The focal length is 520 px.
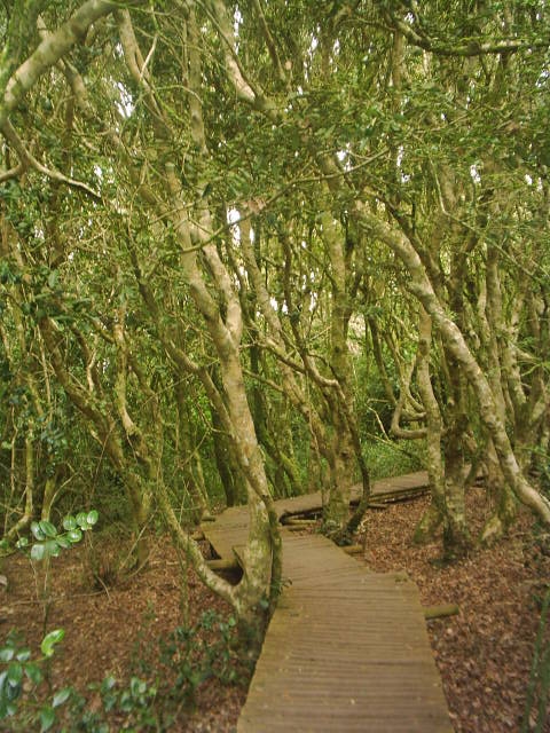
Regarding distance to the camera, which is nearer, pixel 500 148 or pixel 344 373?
pixel 500 148

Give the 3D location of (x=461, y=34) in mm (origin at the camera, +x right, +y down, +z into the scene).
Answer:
(1661, -2959, 4648)

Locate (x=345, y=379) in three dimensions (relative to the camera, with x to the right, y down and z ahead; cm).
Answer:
(87, 16, 642)

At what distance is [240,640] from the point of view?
411 cm

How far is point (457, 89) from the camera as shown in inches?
223

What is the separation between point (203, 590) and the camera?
20.4 feet

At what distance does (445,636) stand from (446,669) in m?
0.53

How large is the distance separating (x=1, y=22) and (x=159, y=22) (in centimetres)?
147

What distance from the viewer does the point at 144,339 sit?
7.24m

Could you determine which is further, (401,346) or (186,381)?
(401,346)

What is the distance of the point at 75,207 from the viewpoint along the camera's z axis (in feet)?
17.6

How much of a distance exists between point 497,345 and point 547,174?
2.53 m

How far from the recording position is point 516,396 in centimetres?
615

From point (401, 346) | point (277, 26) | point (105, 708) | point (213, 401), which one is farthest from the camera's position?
point (401, 346)

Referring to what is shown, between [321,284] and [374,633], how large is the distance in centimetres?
563

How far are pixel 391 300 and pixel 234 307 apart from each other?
239 inches

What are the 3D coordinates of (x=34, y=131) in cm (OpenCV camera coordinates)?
(-196, -192, 426)

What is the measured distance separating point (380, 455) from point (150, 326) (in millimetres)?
9087

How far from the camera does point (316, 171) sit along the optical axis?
4789 millimetres

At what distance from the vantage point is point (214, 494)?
11.8m

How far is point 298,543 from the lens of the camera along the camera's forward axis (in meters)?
6.24

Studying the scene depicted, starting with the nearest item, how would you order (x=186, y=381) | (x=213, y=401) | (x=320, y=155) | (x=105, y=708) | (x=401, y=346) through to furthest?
(x=105, y=708), (x=320, y=155), (x=213, y=401), (x=186, y=381), (x=401, y=346)

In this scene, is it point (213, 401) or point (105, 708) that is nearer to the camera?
point (105, 708)
